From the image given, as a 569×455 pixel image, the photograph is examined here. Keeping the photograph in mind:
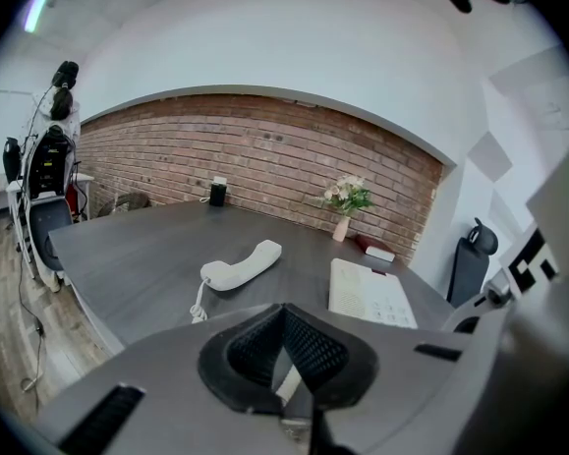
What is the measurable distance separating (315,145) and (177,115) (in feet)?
3.268

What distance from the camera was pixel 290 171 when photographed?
2.623 feet

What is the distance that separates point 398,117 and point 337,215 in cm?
63.3

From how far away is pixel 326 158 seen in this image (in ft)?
2.504

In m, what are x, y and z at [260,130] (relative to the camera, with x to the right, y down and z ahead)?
(-0.133, -0.562, 0.756)

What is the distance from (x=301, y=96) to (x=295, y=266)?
2.664ft

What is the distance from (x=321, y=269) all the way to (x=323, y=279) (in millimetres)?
49

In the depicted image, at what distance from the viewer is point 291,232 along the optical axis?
66.1 centimetres

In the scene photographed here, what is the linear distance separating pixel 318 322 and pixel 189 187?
1085 millimetres

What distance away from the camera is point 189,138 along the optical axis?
0.795m

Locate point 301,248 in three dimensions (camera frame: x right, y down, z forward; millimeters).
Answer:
(59, 73, 512)

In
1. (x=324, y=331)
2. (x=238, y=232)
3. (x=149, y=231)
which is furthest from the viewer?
(x=238, y=232)

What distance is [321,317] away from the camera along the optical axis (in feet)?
0.269

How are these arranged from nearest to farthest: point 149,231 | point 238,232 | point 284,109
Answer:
1. point 149,231
2. point 238,232
3. point 284,109

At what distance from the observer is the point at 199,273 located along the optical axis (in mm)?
244

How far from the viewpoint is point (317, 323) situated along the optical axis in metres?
0.075

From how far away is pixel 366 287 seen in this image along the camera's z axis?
241 millimetres

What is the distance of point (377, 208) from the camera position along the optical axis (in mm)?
796

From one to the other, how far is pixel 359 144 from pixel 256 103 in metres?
0.638

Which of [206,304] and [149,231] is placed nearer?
[206,304]

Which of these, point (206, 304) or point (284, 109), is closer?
point (206, 304)

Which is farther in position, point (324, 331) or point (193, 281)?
point (193, 281)

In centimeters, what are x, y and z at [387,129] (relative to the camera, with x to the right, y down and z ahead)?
(57.2, -54.3, 63.5)
